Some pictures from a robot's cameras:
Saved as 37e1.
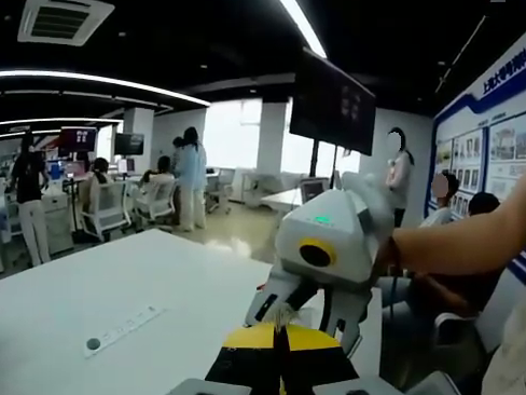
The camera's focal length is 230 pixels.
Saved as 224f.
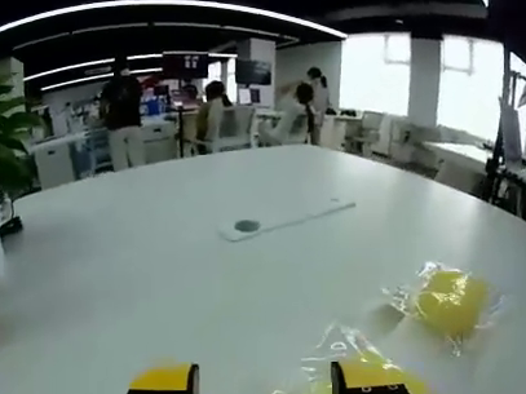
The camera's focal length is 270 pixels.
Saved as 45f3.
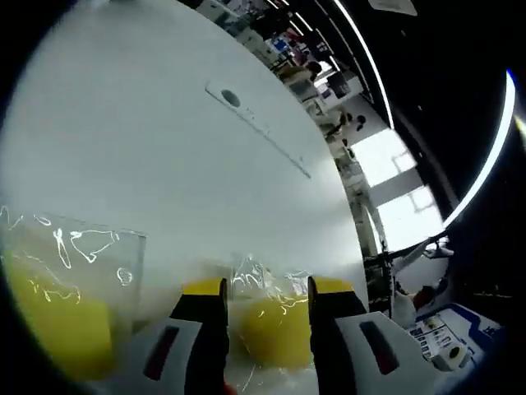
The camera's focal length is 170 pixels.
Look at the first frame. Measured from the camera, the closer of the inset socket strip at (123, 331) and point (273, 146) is the inset socket strip at (123, 331).
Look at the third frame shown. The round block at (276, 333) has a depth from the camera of 14 cm.
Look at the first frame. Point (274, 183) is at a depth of 508 cm.
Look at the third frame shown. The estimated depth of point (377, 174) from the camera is 437 cm.
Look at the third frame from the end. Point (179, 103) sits 579 cm from the camera.
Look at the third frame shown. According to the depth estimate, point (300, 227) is 26 cm from the camera.
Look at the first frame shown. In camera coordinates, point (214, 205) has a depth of 479 cm.
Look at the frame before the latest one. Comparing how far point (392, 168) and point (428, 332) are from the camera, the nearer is point (428, 332).
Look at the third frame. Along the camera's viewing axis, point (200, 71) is 21 cm out.
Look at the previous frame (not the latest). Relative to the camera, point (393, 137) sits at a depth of 466 cm.
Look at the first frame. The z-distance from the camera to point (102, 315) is 46 cm.
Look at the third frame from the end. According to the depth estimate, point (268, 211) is 526 cm from the camera.
